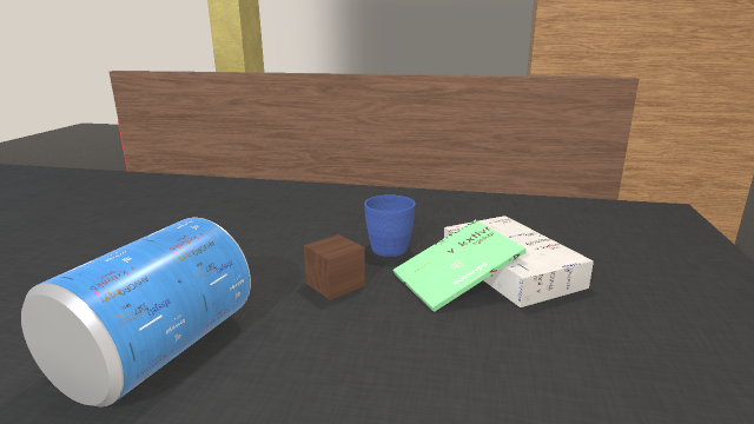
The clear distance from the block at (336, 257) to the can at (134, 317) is 0.056 m.
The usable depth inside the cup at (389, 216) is 0.039 m.
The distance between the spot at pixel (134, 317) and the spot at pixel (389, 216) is 0.224 m.
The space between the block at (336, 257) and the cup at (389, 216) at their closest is 0.039 m.
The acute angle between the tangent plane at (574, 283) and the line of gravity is 0°.
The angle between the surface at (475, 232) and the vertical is 69°.
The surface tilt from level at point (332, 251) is 1°.
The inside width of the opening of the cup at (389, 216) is 0.043 m.
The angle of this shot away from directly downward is 69°.
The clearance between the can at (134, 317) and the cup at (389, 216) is 0.131 m.
